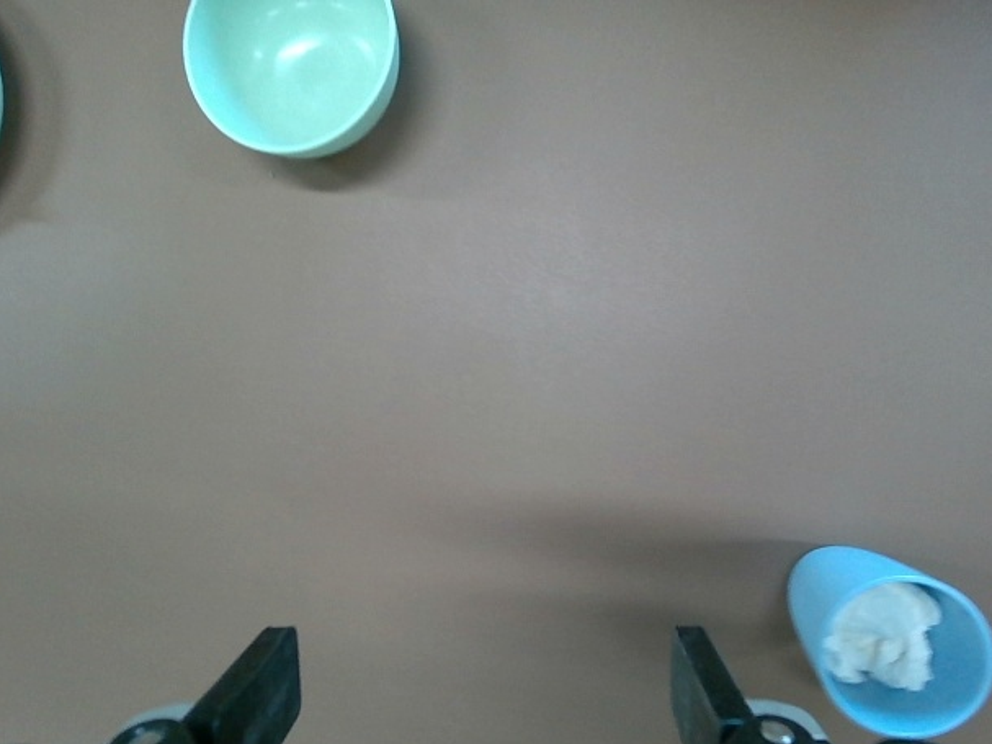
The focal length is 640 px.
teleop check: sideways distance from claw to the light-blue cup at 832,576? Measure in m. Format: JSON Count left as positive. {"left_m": -0.174}
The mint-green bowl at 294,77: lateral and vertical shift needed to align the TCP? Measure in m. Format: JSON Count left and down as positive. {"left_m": 0.145, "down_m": -0.253}
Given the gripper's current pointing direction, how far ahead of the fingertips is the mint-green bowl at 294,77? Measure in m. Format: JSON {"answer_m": 0.277}
